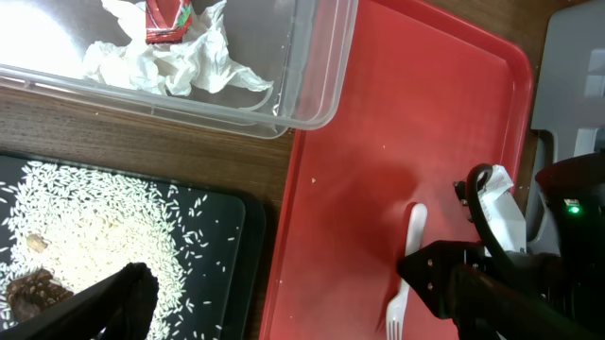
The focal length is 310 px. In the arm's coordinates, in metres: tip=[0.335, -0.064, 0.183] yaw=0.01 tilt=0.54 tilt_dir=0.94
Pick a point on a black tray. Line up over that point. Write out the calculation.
Black tray: at (232, 208)
Going straight down, the gripper lands at: (230, 201)
Offset right in the image ≈ 0.002 m
Offset up in the image ≈ -0.006 m
Image right, in the arm's axes = (cos(yaw), sin(yaw)) = (cos(0.01), sin(0.01)) = (1.000, 0.010)
Image up, in the arm's axes = (-sin(yaw), cos(yaw)) = (-0.010, 1.000)
Move = offset right × image right + offset up × image up = 0.002 × (1.000, 0.010) + (-0.006) × (-0.010, 1.000) = (0.002, -0.006) m
Goal = tip + move = (0.335, -0.064) + (0.002, -0.006) = (0.337, -0.070) m
Length of the move = √(0.002² + (-0.006)²) = 0.006 m
Lined up already (within 0.02 m)? 0.006 < 0.02, so yes
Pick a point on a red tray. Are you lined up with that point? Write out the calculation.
Red tray: at (429, 121)
Going straight down, the gripper lands at: (230, 201)
Offset right in the image ≈ 0.223 m
Offset up in the image ≈ 0.085 m
Image right, in the arm's axes = (cos(yaw), sin(yaw)) = (cos(0.01), sin(0.01)) = (1.000, 0.010)
Image up, in the arm's axes = (-sin(yaw), cos(yaw)) = (-0.010, 1.000)
Move = offset right × image right + offset up × image up = 0.223 × (1.000, 0.010) + 0.085 × (-0.010, 1.000) = (0.222, 0.087) m
Goal = tip + move = (0.335, -0.064) + (0.222, 0.087) = (0.557, 0.023) m
Length of the move = √(0.222² + 0.087²) = 0.238 m
Lined up (within 0.02 m)? 0.238 ≥ 0.02, so no
